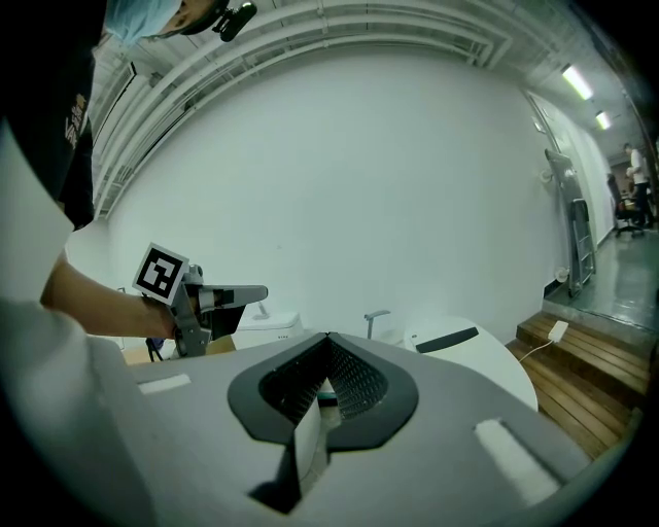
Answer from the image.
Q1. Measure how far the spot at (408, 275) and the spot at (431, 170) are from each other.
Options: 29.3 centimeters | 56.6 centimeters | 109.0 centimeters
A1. 56.6 centimeters

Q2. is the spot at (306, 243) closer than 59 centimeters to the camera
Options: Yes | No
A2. No

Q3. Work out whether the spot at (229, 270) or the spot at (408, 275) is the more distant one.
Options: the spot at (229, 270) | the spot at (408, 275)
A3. the spot at (229, 270)

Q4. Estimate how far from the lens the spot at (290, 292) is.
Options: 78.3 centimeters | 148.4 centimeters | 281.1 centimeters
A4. 78.3 centimeters

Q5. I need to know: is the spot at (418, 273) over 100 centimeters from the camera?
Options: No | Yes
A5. No

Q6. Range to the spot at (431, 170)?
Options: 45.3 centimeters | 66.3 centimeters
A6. 66.3 centimeters

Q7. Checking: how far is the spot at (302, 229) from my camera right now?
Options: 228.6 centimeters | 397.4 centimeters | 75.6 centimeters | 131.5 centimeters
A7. 75.6 centimeters

